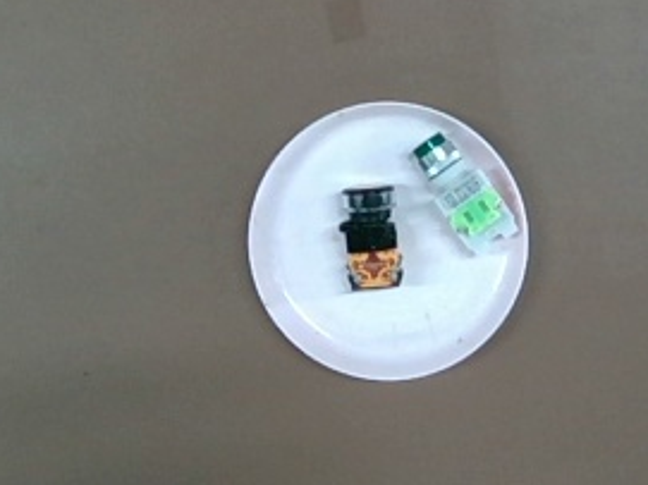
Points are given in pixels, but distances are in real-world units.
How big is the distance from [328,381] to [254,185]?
5.61 inches

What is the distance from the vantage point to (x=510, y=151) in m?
0.62

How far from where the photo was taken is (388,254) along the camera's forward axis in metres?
0.60

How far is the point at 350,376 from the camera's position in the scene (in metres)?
0.64

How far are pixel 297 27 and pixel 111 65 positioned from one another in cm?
12.9

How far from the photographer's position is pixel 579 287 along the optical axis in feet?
2.03

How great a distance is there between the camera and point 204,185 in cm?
63.9

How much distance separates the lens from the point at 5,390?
66.4 centimetres

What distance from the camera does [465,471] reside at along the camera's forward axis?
63.6 cm

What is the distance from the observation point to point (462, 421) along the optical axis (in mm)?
634

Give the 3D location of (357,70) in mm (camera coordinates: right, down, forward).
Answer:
(23, -116, 622)

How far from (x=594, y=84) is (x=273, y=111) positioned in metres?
0.22

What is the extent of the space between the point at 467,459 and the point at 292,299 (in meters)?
0.16

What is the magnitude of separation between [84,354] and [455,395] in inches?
10.02

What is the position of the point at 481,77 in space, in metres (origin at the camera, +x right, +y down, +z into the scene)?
(0.107, -0.111, 0.613)

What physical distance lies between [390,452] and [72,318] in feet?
0.77

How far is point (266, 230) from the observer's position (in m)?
0.63

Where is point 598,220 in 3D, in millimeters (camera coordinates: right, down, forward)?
(186, -15, 613)
